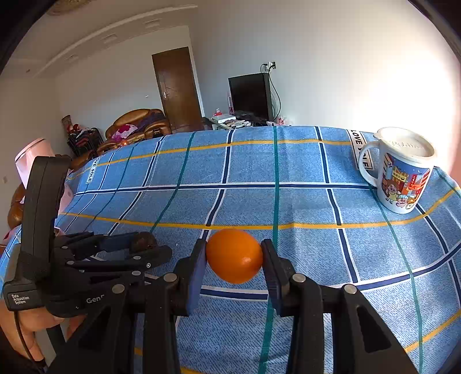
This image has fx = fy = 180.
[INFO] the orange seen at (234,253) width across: 3cm
